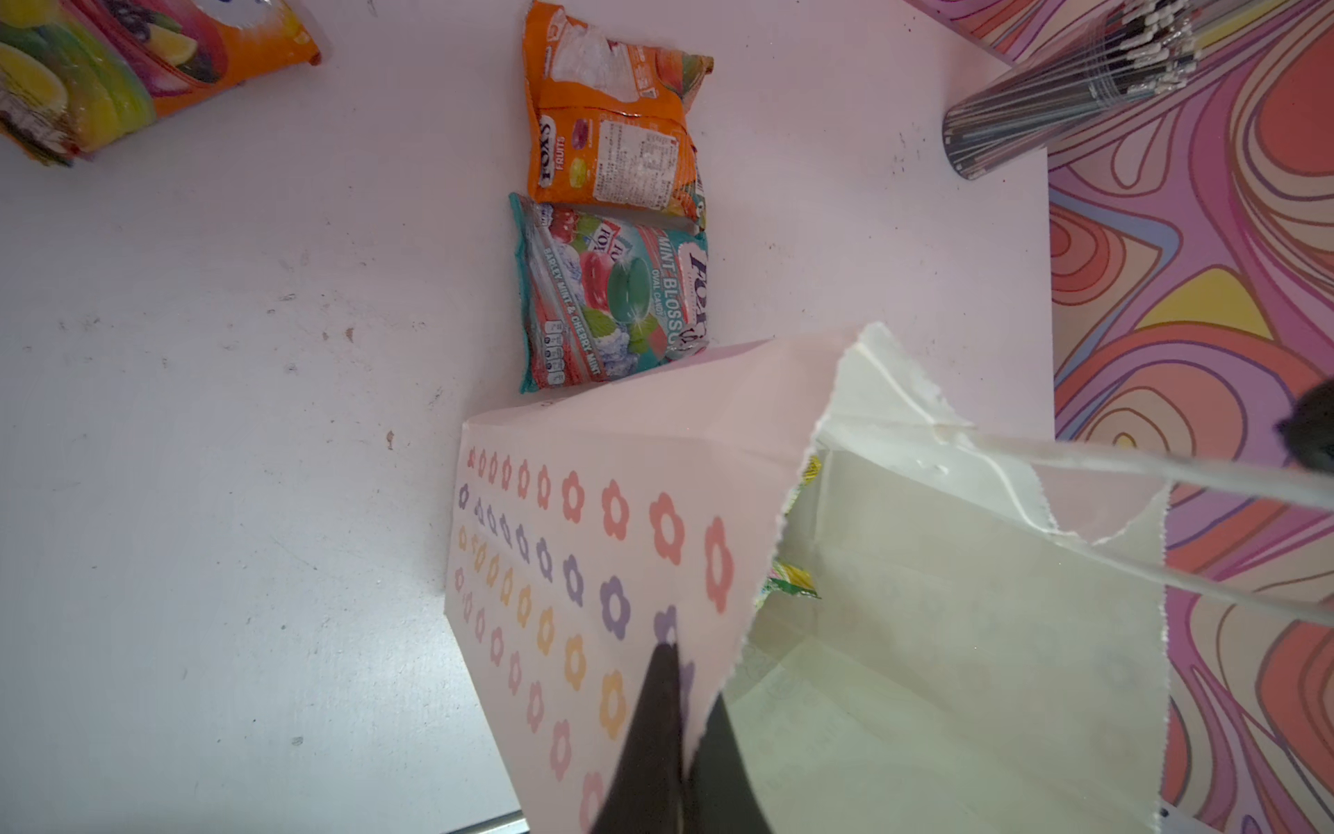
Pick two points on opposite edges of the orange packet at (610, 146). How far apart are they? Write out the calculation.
Real size ≈ 11.3 cm
Edges: (601, 205), (628, 44)
Apparent size = √((628 − 601)² + (205 − 44)²) = 163 px
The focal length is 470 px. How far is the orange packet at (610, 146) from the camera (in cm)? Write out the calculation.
Depth = focal length × real size ÷ apparent size = 470 × 11.3 ÷ 163 = 32.6 cm
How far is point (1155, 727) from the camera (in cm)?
16.7
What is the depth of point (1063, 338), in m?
0.68
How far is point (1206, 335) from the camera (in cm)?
55.1
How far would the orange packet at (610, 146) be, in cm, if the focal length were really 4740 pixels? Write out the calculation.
Depth = focal length × real size ÷ apparent size = 4740 × 11.3 ÷ 163 = 328.6 cm
